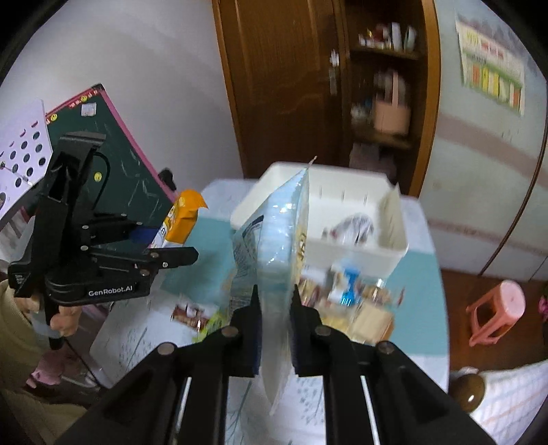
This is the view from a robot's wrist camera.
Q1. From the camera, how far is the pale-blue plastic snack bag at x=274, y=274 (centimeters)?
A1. 9.8cm

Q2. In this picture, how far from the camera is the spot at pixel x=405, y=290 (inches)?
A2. 12.4in

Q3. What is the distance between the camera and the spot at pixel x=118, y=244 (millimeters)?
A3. 562mm

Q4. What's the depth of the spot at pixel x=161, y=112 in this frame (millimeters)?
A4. 859mm

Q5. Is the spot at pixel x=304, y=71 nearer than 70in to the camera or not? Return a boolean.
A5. true

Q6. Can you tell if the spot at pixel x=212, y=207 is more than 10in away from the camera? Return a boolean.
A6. true

